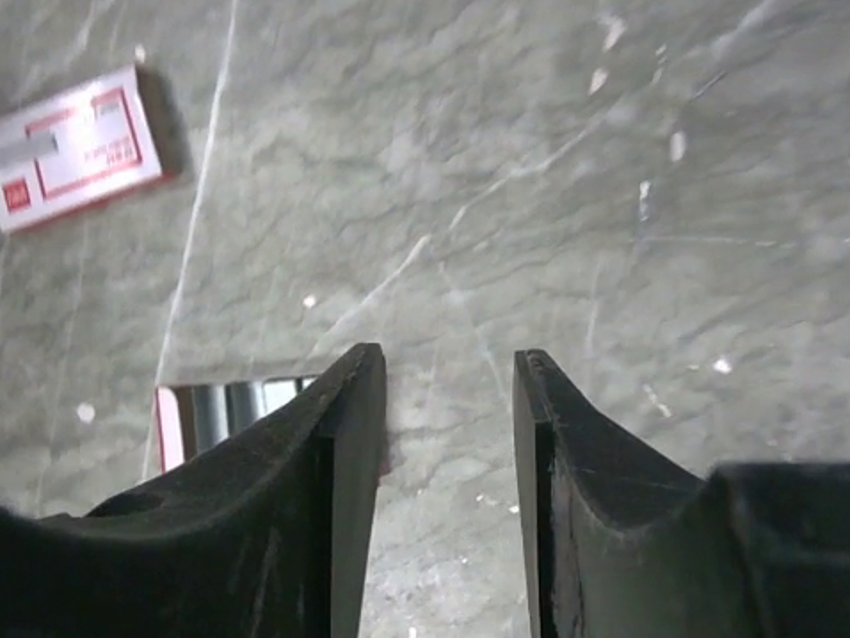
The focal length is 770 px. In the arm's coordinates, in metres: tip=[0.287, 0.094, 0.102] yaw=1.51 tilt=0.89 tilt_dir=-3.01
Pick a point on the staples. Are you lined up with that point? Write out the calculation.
Staples: pixel (233, 406)
Where the gripper would land if lowered straight down: (530, 329)
Offset right in the picture ≈ -0.102 m
Offset up in the picture ≈ -0.029 m
Picture right, in the arm's axes = (cos(yaw), sin(yaw)) = (cos(1.51), sin(1.51)) = (0.061, 0.998)
Picture up, in the arm's axes = (-sin(yaw), cos(yaw)) = (-0.998, 0.061)
Move = offset right × picture right + offset up × picture up = -0.102 × (0.061, 0.998) + (-0.029) × (-0.998, 0.061) = (0.023, -0.104) m
Goal = tip + move = (0.287, 0.094) + (0.023, -0.104) = (0.310, -0.010) m
Distance to move = √(0.023² + (-0.104)²) = 0.107 m
Lined up (within 0.02 m)? 0.107 ≥ 0.02, so no
